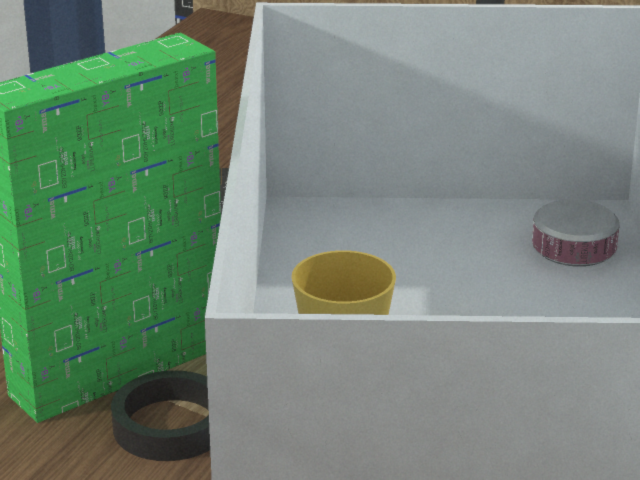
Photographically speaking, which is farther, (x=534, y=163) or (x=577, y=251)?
(x=534, y=163)

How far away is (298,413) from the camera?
1.135m

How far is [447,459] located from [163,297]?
0.352m

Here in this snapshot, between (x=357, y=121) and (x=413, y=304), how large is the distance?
0.793 feet

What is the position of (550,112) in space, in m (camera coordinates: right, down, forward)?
(0.239, -0.132, 1.666)

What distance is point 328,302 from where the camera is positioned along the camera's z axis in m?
1.363

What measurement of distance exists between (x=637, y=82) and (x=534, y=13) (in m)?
0.133

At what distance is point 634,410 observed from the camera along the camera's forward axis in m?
1.127

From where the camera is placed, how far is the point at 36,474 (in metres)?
1.305

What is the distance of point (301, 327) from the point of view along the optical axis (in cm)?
110.0

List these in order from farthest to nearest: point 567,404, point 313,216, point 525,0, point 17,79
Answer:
1. point 525,0
2. point 313,216
3. point 17,79
4. point 567,404

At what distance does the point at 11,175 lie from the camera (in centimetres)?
125.0

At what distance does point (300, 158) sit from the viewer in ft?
5.572

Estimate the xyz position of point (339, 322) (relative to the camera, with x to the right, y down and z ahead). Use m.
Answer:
(0.013, 0.056, 1.097)

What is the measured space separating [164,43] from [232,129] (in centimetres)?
53.6

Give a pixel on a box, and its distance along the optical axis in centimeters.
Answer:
[106, 220], 132.6 centimeters

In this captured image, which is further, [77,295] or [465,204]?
[465,204]

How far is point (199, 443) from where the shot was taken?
132.1 centimetres
